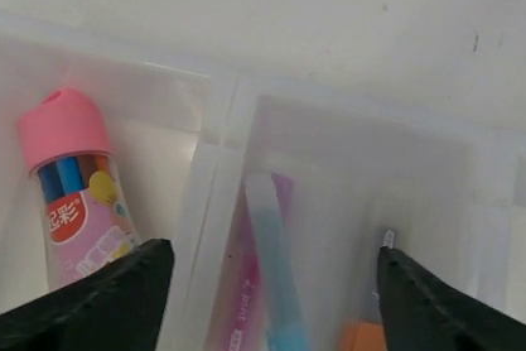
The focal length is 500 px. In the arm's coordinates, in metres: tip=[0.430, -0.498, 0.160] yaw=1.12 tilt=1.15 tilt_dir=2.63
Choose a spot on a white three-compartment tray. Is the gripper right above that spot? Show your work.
White three-compartment tray: at (218, 120)
Spot straight below the gripper: (250, 290)
Gap right in the picture ≈ -0.018 m
Gap up in the picture ≈ 0.066 m
Picture right, in the arm's axes = (cos(yaw), sin(yaw)) = (cos(1.12), sin(1.12)) = (0.436, 0.900)
Picture up, in the arm's axes = (-sin(yaw), cos(yaw)) = (-0.900, 0.436)
Move = gap right × picture right + gap up × picture up = -0.018 × (0.436, 0.900) + 0.066 × (-0.900, 0.436) = (-0.067, 0.013) m
New position = tip + move = (0.430, -0.498) + (-0.067, 0.013) = (0.363, -0.485) m
Distance to move = √((-0.067)² + 0.013²) = 0.068 m
Lined up (within 0.02 m)? 0.068 ≥ 0.02, so no
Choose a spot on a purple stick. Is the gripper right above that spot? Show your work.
Purple stick: at (237, 317)
Spot straight below the gripper: (250, 290)
Gap right in the picture ≈ -0.006 m
Gap up in the picture ≈ -0.014 m
Picture right, in the arm's axes = (cos(yaw), sin(yaw)) = (cos(1.12), sin(1.12)) = (0.436, 0.900)
Picture up, in the arm's axes = (-sin(yaw), cos(yaw)) = (-0.900, 0.436)
Move = gap right × picture right + gap up × picture up = -0.006 × (0.436, 0.900) + (-0.014) × (-0.900, 0.436) = (0.010, -0.012) m
New position = tip + move = (0.430, -0.498) + (0.010, -0.012) = (0.440, -0.510) m
Distance to move = √(0.010² + (-0.012)²) = 0.016 m
Lined up (within 0.02 m)? 0.016 < 0.02, so yes
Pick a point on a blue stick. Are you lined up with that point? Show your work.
Blue stick: at (281, 323)
Spot straight below the gripper: (250, 290)
Gap right in the picture ≈ 0.017 m
Gap up in the picture ≈ -0.016 m
Picture right, in the arm's axes = (cos(yaw), sin(yaw)) = (cos(1.12), sin(1.12)) = (0.436, 0.900)
Picture up, in the arm's axes = (-sin(yaw), cos(yaw)) = (-0.900, 0.436)
Move = gap right × picture right + gap up × picture up = 0.017 × (0.436, 0.900) + (-0.016) × (-0.900, 0.436) = (0.022, 0.008) m
New position = tip + move = (0.430, -0.498) + (0.022, 0.008) = (0.452, -0.490) m
Distance to move = √(0.022² + 0.008²) = 0.023 m
Lined up (within 0.02 m)? 0.023 ≥ 0.02, so no
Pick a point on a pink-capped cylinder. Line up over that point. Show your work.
Pink-capped cylinder: at (70, 191)
Spot straight below the gripper: (250, 290)
Gap right in the picture ≈ -0.088 m
Gap up in the picture ≈ 0.043 m
Picture right, in the arm's axes = (cos(yaw), sin(yaw)) = (cos(1.12), sin(1.12)) = (0.436, 0.900)
Picture up, in the arm's axes = (-sin(yaw), cos(yaw)) = (-0.900, 0.436)
Move = gap right × picture right + gap up × picture up = -0.088 × (0.436, 0.900) + 0.043 × (-0.900, 0.436) = (-0.077, -0.060) m
New position = tip + move = (0.430, -0.498) + (-0.077, -0.060) = (0.353, -0.558) m
Distance to move = √((-0.077)² + (-0.060)²) = 0.098 m
Lined up already (within 0.02 m)? 0.098 ≥ 0.02, so no
